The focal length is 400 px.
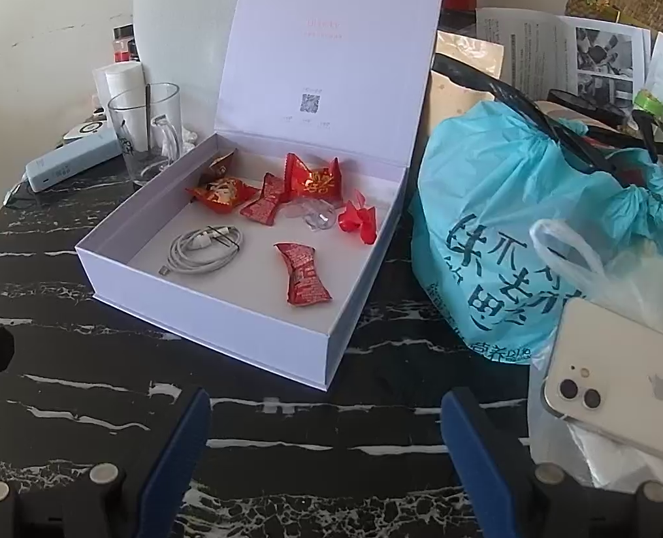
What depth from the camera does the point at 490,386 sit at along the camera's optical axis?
0.902ft

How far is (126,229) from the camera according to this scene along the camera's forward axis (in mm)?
335

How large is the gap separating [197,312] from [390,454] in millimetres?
160

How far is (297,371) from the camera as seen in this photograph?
266 millimetres

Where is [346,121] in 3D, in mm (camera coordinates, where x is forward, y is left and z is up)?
(388, -15, 149)

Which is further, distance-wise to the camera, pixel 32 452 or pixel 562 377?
pixel 32 452

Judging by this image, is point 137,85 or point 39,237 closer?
point 39,237

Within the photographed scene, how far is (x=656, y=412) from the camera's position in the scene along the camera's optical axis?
5.78 inches

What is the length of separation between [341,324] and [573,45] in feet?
1.74

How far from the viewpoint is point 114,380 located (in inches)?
10.29

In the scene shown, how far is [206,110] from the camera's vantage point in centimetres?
45.3

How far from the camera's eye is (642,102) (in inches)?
13.61

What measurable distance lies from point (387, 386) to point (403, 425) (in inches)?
1.25

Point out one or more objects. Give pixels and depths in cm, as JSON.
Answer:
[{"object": "white phone", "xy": [648, 388], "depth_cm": 15.5}, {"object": "blue bag", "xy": [517, 238], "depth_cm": 21.7}]

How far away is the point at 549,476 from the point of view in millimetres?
69

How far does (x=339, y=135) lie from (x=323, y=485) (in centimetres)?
32.0

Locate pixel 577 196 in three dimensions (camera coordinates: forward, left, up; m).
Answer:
(0.200, -0.143, 0.043)

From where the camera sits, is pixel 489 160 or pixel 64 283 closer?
pixel 489 160
